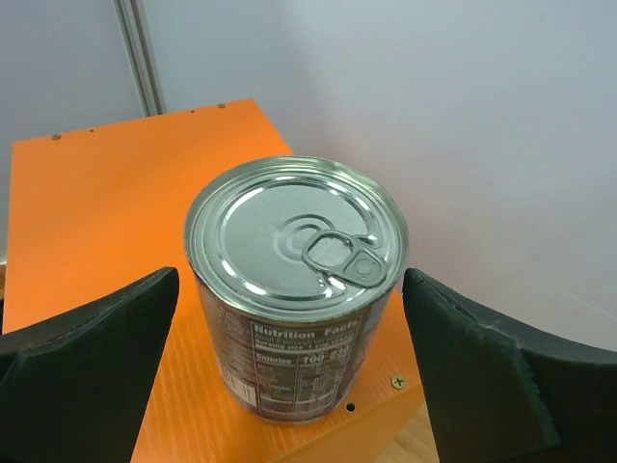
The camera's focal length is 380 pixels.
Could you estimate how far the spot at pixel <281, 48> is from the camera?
0.458 meters.
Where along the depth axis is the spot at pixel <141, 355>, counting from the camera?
0.118 meters.
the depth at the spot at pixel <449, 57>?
0.346 meters.
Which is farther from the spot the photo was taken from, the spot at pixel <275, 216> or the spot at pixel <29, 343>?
The spot at pixel <275, 216>.
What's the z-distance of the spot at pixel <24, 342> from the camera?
0.078 meters.
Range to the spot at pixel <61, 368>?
0.080 meters.
